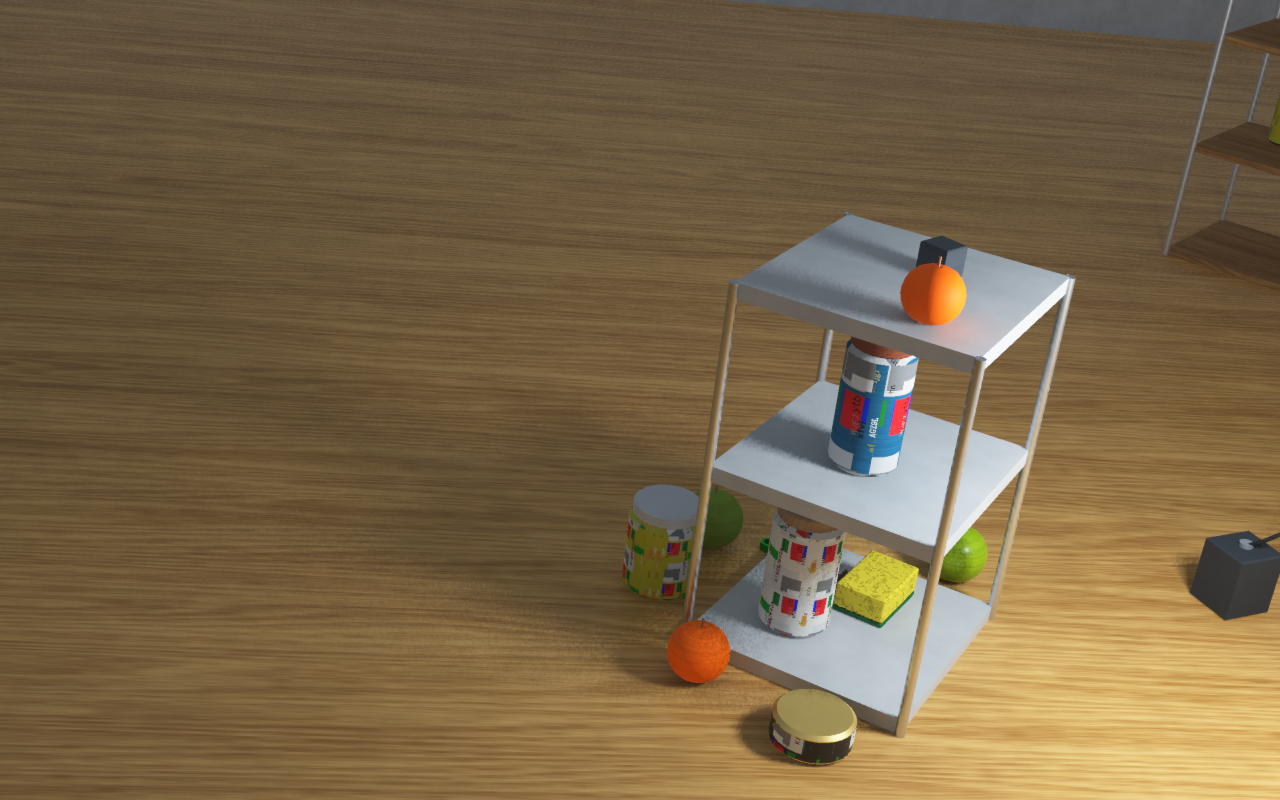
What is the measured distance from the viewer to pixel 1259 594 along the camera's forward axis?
195.6 cm

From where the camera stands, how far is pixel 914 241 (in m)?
1.765

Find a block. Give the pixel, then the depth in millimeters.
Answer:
(944, 248), 1654 millimeters

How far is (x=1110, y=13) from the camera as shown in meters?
4.819

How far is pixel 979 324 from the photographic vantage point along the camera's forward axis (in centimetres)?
157.4

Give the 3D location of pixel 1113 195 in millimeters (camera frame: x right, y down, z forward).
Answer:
(976, -422, 3420)

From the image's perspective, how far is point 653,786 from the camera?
1571 millimetres

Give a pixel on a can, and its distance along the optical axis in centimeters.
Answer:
[812, 726], 162.4 centimeters

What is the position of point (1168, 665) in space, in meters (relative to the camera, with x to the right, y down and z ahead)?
(0.591, 0.297, 1.853)

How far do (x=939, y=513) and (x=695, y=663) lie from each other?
11.45 inches

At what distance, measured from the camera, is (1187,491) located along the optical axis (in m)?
2.244

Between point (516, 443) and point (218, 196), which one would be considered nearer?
point (516, 443)

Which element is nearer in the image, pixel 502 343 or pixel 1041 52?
pixel 502 343

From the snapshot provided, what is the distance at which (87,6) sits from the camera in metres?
3.901

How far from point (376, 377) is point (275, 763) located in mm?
837

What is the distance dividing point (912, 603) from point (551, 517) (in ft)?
1.451

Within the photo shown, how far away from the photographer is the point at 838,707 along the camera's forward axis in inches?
65.21

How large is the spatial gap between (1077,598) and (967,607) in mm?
165

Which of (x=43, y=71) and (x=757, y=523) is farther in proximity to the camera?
(x=43, y=71)
